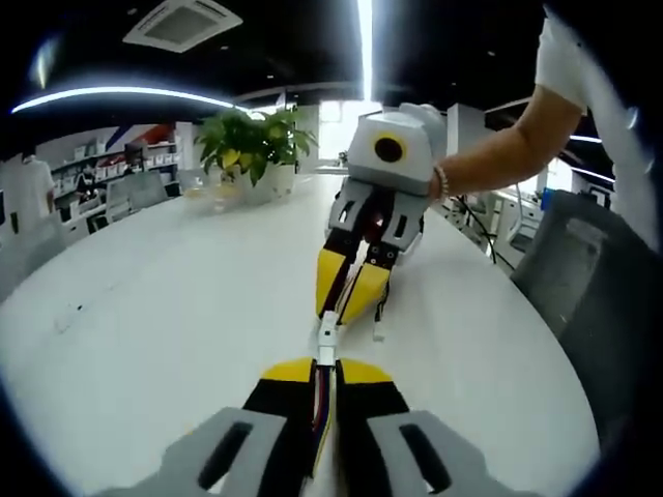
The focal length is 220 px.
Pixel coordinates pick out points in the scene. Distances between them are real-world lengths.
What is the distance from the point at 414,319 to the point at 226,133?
0.617m

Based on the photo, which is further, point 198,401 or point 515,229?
point 515,229

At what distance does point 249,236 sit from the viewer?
14.69 inches

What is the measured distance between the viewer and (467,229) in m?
2.888

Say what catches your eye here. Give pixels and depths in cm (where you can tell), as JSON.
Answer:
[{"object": "white bench", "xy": [155, 311], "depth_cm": 17.3}, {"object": "cable", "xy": [322, 404]}, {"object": "white connector", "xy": [327, 338], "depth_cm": 13.7}, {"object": "potted plant", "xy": [257, 145], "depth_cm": 52.4}]

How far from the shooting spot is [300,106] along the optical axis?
4704mm

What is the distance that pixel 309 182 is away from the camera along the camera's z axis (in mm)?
1135

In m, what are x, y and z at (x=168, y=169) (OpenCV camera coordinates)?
(-4.322, -2.371, 4.363)

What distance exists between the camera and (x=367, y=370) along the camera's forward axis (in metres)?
0.090

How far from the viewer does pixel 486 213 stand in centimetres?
286.0

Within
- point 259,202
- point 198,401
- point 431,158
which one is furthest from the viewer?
point 259,202

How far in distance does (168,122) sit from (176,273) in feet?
21.790

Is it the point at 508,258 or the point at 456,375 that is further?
the point at 508,258

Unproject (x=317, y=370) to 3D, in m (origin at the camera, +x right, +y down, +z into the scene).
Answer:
(-0.007, 0.067, 0.117)

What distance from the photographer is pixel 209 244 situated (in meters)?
0.336

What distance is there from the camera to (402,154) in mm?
154

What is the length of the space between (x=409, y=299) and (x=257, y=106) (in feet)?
20.823
